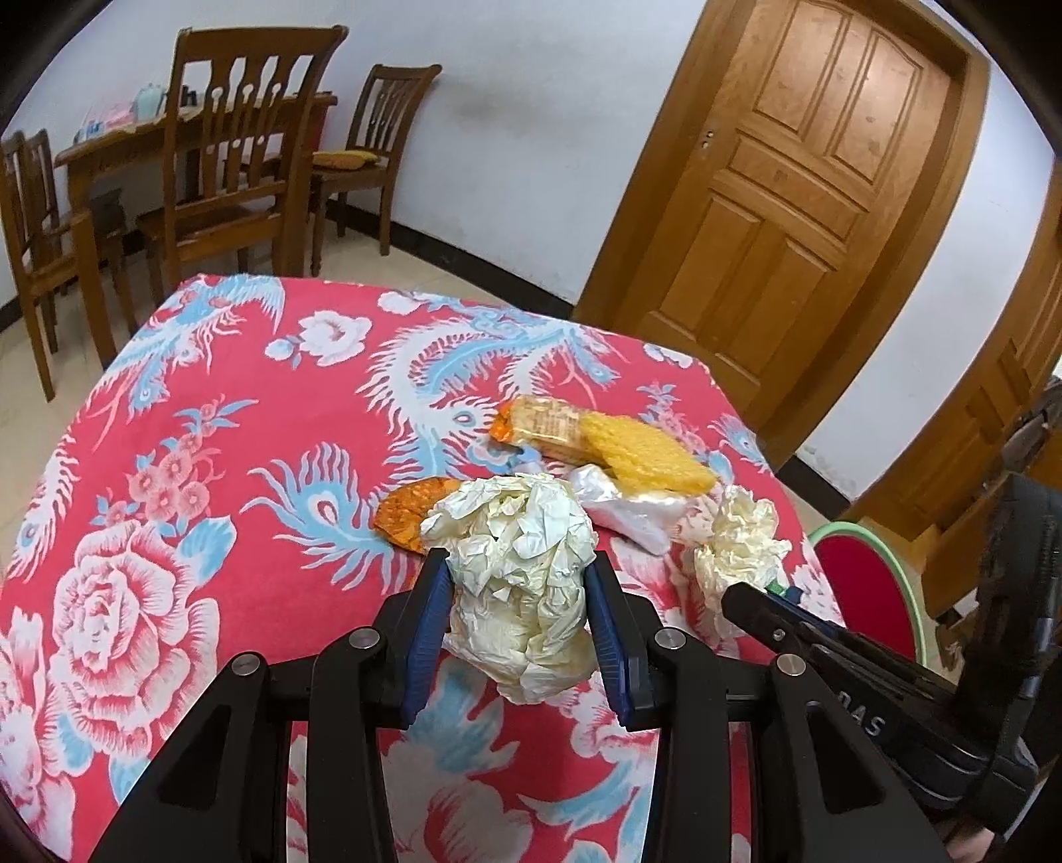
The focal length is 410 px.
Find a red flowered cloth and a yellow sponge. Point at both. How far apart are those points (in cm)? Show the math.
Red flowered cloth: at (197, 526), depth ≈ 15.1 cm
Yellow sponge: at (647, 459), depth ≈ 21.3 cm
Difference across the image ≈ 22.8 cm
Depth difference = 21.3 - 15.1 = 6.2 cm
Distance = √(difference across the image² + depth difference²) = √(22.8² + 6.2²) = 23.6 cm
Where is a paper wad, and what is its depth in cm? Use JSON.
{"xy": [518, 538], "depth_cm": 10.6}
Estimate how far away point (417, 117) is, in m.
1.279
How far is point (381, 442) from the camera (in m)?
0.225
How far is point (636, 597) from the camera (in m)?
0.095
